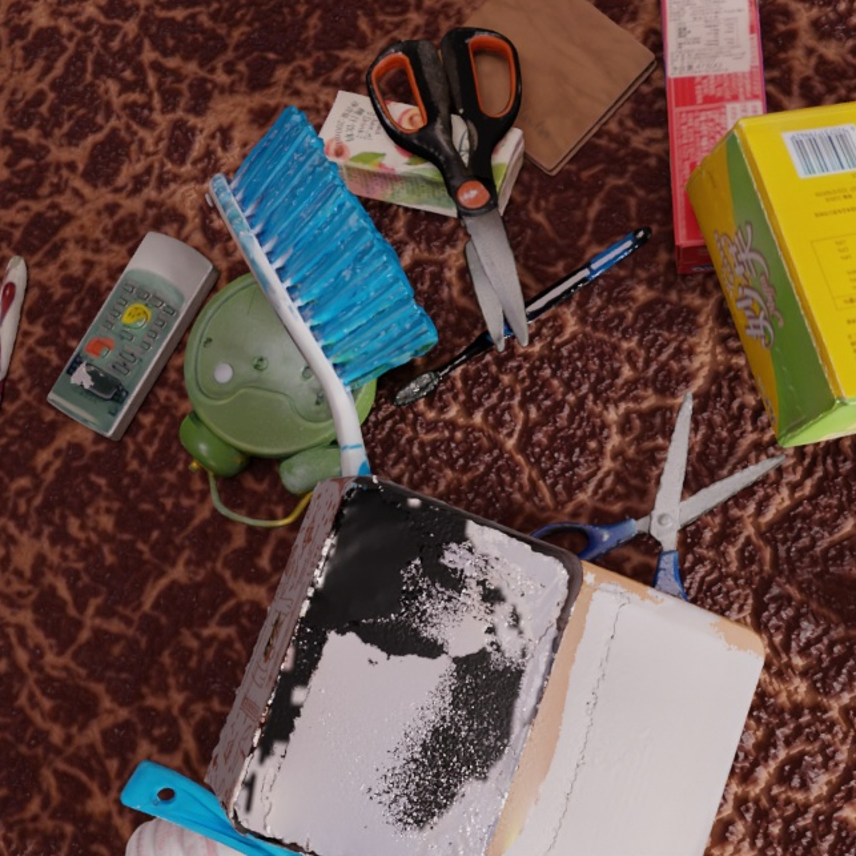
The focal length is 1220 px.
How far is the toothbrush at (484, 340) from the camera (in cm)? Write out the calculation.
Edges: (394, 405), (650, 231)
Real span across the view ≈ 18.8 cm
Span in pixels = √((650 − 394)² + (405 − 231)²) = 310 px
Depth = focal length × real span ÷ span in pixels = 1220 × 18.8 ÷ 310 = 74.0 cm
